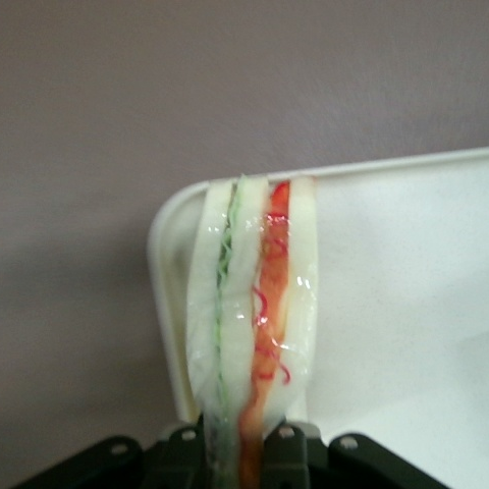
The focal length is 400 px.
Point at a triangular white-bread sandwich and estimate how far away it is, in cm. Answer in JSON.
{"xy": [252, 279], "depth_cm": 13.1}
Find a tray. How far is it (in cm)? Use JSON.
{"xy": [446, 247], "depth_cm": 22.0}
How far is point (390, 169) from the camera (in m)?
0.213
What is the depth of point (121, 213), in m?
0.205
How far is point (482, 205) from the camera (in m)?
0.220
